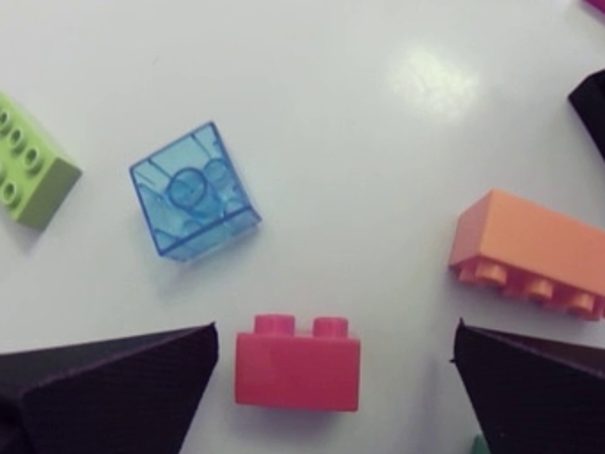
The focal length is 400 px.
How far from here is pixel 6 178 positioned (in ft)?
0.42

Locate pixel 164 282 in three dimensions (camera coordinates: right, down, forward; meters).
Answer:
(-0.049, 0.019, 0.135)

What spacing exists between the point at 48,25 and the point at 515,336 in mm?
247

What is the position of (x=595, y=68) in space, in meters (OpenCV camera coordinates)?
(0.130, -0.072, 0.136)

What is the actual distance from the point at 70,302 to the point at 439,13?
190 millimetres

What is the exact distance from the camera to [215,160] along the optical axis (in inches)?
4.69

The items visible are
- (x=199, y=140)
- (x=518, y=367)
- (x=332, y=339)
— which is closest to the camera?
(x=518, y=367)

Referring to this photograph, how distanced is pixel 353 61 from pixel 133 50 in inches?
3.80

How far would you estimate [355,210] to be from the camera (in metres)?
0.13

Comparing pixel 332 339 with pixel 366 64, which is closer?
pixel 332 339

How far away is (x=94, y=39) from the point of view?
6.31 inches

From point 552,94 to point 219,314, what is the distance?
0.15 metres

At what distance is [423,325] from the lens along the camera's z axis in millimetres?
124

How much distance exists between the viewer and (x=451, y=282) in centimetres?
12.6

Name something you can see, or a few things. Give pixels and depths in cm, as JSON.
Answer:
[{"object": "small red brick", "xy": [298, 364], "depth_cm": 9.5}, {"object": "table", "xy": [369, 101], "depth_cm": 14.0}]

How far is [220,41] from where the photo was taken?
152 millimetres

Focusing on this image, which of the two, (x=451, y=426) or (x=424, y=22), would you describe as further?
(x=424, y=22)

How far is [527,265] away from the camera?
9.5 centimetres
